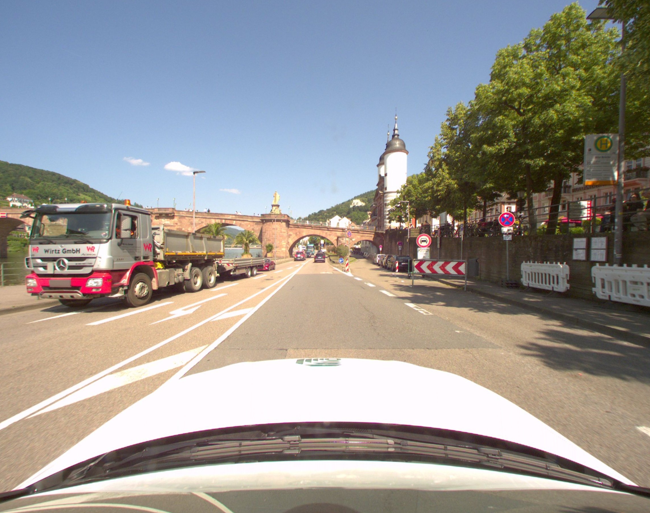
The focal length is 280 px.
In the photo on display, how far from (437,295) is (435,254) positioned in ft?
42.7

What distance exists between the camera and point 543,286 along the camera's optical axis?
9453mm

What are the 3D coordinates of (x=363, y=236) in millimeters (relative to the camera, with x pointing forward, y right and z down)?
(64874, 8880, -4735)

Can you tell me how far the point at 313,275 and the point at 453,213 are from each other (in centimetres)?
2187

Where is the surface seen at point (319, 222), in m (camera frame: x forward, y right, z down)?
(64.86, -1.42, -7.96)

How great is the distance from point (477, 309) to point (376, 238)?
190ft

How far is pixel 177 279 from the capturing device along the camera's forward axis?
34.5 feet

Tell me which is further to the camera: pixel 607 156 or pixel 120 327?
pixel 607 156

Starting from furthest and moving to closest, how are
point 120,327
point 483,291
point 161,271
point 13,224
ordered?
1. point 13,224
2. point 483,291
3. point 161,271
4. point 120,327

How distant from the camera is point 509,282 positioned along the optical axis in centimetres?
1131

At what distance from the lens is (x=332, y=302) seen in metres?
8.81

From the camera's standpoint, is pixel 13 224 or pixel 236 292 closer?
pixel 236 292

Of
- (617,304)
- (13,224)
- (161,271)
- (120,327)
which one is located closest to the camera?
(120,327)

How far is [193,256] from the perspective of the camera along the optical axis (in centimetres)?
1149

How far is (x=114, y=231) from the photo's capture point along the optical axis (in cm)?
751

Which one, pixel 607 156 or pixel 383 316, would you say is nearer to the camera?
pixel 383 316

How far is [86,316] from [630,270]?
525 inches

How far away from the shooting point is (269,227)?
2367 inches

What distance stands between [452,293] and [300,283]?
7100mm

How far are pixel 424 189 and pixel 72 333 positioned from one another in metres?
20.5

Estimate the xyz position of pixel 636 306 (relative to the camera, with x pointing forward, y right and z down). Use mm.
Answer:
(6871, 7346, 1161)

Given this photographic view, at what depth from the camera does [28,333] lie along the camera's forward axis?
567cm

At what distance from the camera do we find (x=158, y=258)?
9456 mm
